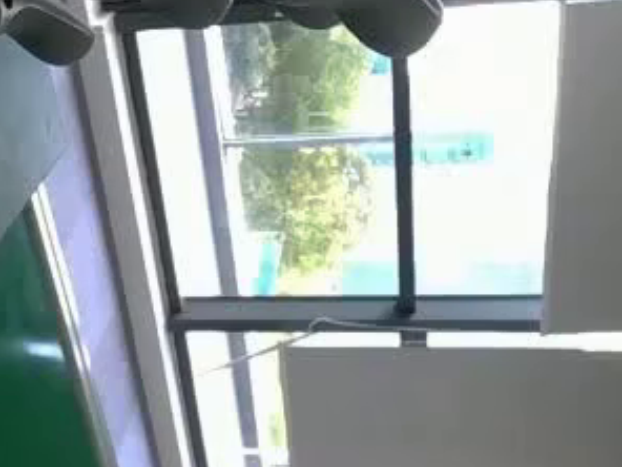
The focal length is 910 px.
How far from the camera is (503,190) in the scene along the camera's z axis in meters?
3.183

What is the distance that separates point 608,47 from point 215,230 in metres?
1.506

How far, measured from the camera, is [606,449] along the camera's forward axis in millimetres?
3334

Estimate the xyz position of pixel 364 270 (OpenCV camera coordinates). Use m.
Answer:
(0.183, 0.134, 3.423)

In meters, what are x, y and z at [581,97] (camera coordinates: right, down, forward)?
(0.759, -0.390, 2.736)

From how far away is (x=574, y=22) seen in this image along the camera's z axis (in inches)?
103.93

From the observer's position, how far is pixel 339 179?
3.262 m

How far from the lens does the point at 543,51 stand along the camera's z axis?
293.1 cm

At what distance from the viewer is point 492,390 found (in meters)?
3.318

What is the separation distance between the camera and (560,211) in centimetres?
291.0

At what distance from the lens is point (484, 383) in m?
3.311

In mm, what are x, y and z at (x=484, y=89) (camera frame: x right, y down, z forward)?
(541, -463, 3018)

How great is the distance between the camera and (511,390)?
10.847 feet
